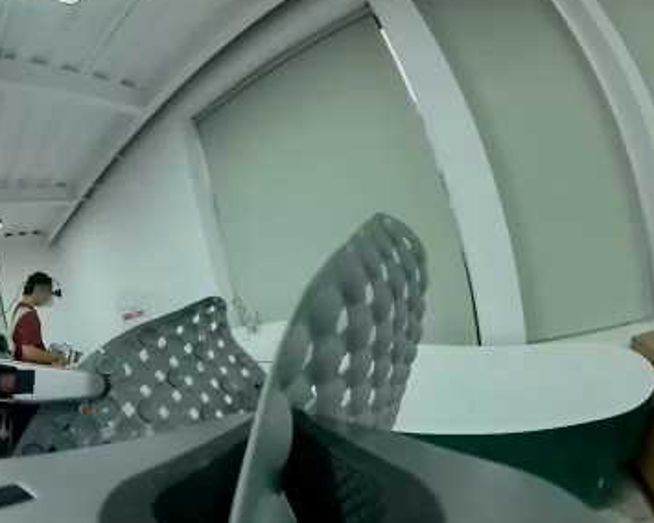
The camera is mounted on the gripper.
Prompt: The point at column 249, row 89 and the point at column 455, row 356: which one is nearer to the camera?
Response: The point at column 455, row 356.

Prompt: How far is the point at column 249, row 89 away from the point at column 107, row 391?
Response: Approximately 2.18 metres.

Prompt: Find the real distance, not the image one, between the point at column 490, row 441 and the point at column 207, row 116.
Response: Approximately 2.58 metres.

Prompt: Where along the depth axis is the point at column 70, row 266, counting from the camera?
Response: Approximately 3.19 metres.

Prompt: Which one is closer to the lens, the point at column 107, row 391 or the point at column 207, row 116, in this image?
Response: The point at column 107, row 391.

Prompt: Next: the point at column 490, row 441 or the point at column 470, row 288, which is closer to the camera?
Response: The point at column 490, row 441.

Prompt: For the log: distance between the point at column 470, row 288 and the point at column 455, row 356?
Response: Approximately 0.38 metres.

